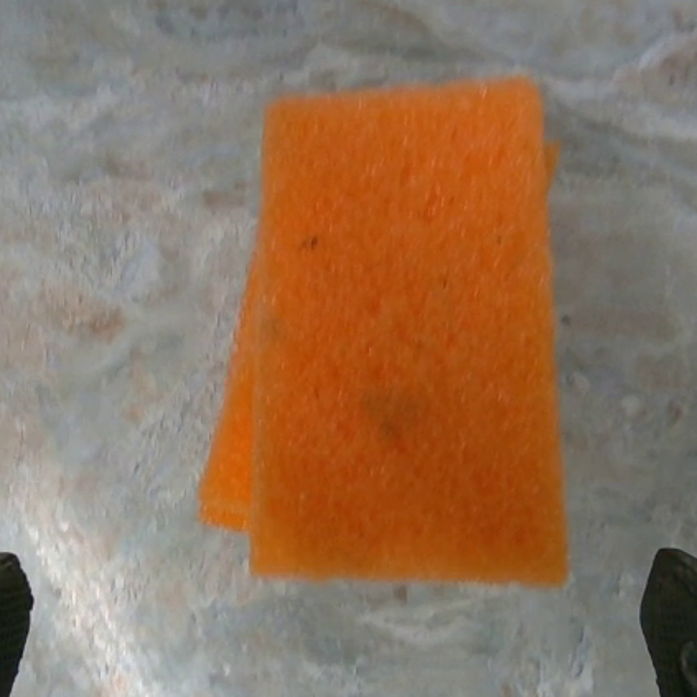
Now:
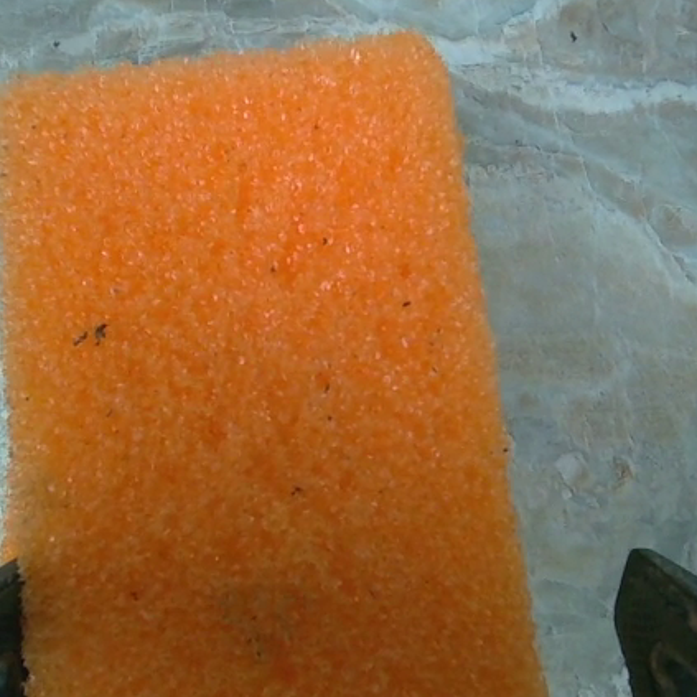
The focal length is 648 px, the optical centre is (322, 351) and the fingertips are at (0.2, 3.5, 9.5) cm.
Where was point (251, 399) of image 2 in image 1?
[397, 288]
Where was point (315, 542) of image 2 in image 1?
[427, 374]
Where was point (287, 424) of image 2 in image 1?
[417, 304]
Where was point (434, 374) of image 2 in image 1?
[511, 281]
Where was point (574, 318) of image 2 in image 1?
[648, 295]
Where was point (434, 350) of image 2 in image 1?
[513, 267]
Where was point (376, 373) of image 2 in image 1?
[475, 278]
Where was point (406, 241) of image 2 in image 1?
[502, 202]
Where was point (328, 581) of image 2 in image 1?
[432, 397]
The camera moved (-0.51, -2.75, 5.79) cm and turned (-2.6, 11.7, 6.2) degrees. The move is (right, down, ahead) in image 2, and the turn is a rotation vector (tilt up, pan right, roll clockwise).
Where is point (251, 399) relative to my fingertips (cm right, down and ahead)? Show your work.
Same point in image 1: (397, 288)
Lens distortion: small
Corrected for the turn = (397, 288) rotated by (2.6, -11.7, -6.2) degrees = (256, 258)
Disparity in y = 258 - 399 = -141 px
Pixels from centre = 258 - 351 = -93 px
Depth = (focal length * move down - pixels from centre * move ahead) / disparity = (648 * (-2.75) - (-93) * 5.79) / (-141) = (-1782 - (-538.47)) / (-141) = -1243.53 / (-141) = 8.8 cm
Right of the camera = (x - centre x) * depth / focal length = (251 - 322) * 8.8 / 648 = -1.0 cm
Down from the camera = (y - centre y) * depth / focal length = (399 - 351) * 8.8 / 648 = 0.7 cm
From the fingertips = (right, down, depth) - fingertips = (-1.0, 0.7, 8.8) - (0.2, 3.5, 9.5) = (-1.2, -2.8, -0.7) cm
Would closing now pinch that exact spot? no
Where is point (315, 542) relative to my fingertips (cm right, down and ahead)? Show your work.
Same point in image 1: (427, 374)
Lens distortion: small
Corrected for the turn = (427, 374) rotated by (2.6, -11.7, -6.2) degrees = (294, 340)
Disparity in y = 340 - 542 = -202 px
Pixels from centre = 340 - 351 = -11 px
Depth = (focal length * move down - pixels from centre * move ahead) / disparity = (648 * (-2.75) - (-11) * 5.79) / (-202) = (-1782 - (-63.69)) / (-202) = -1718.31 / (-202) = 8.5 cm
Right of the camera = (x - centre x) * depth / focal length = (315 - 322) * 8.5 / 648 = -0.1 cm
Down from the camera = (y - centre y) * depth / focal length = (542 - 351) * 8.5 / 648 = 2.5 cm
From the fingertips = (right, down, depth) - fingertips = (-0.1, 2.5, 8.5) - (0.2, 3.5, 9.5) = (-0.3, -1.0, -1.0) cm
Would closing now pinch that exact spot? maybe
